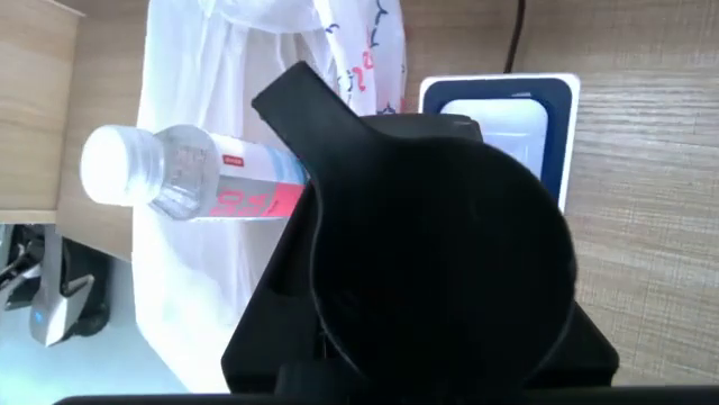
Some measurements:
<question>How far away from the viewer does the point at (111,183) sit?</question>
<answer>approx. 183 mm</answer>
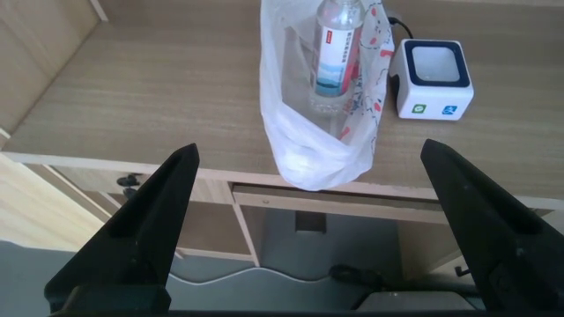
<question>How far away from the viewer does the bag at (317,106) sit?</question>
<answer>approx. 417 mm</answer>
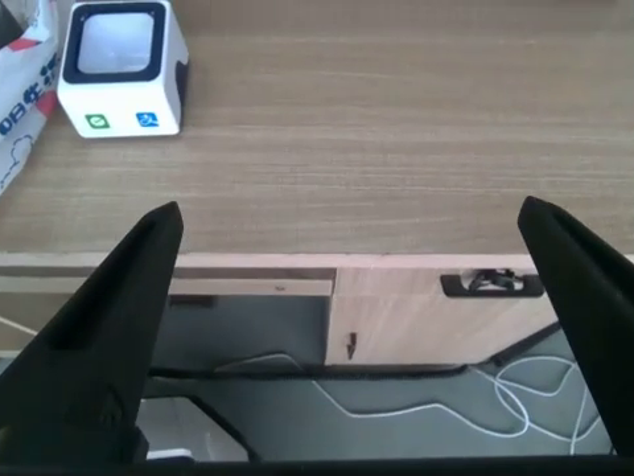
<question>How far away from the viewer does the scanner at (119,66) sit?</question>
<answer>approx. 367 mm</answer>
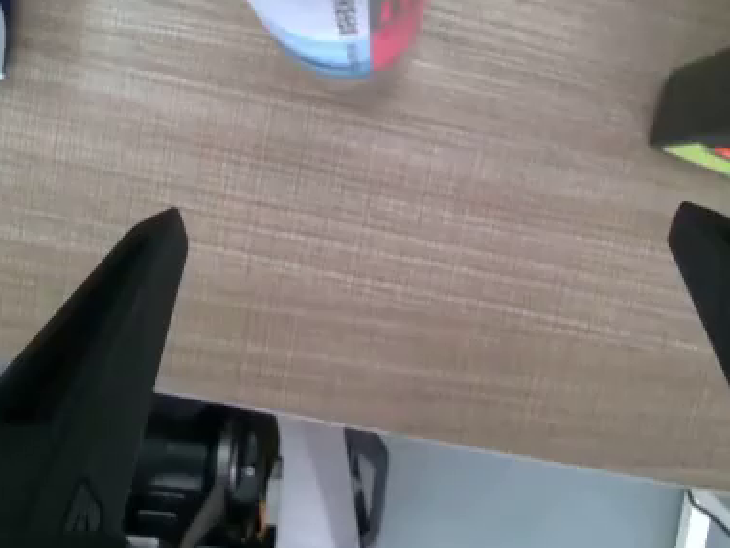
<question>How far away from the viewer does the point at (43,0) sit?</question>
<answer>approx. 251 mm</answer>
